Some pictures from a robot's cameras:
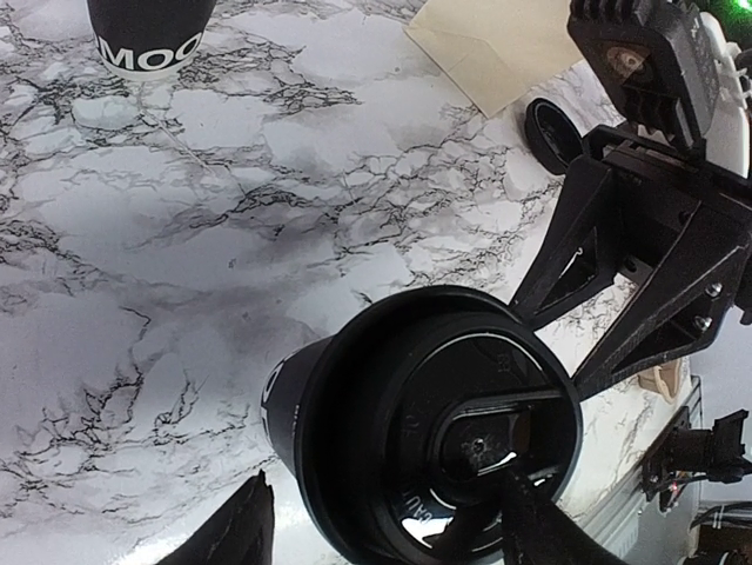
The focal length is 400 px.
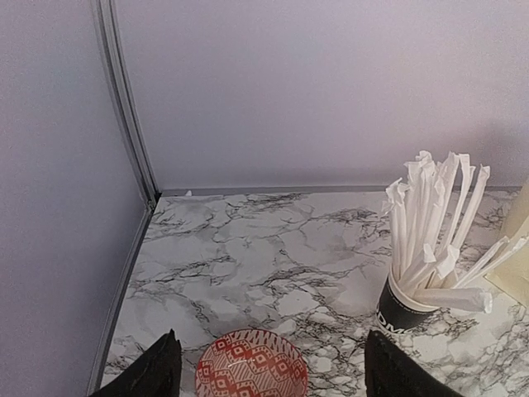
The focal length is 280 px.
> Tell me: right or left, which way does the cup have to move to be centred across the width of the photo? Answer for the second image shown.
Left.
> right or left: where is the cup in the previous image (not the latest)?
Left.
